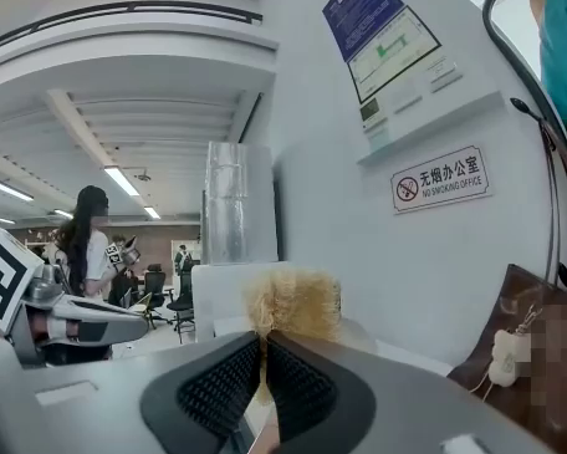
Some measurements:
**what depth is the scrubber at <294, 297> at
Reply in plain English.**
Looks like 4.2 inches.

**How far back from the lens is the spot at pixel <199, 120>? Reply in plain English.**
About 75.4 inches.

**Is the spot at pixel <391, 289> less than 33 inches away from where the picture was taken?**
Yes

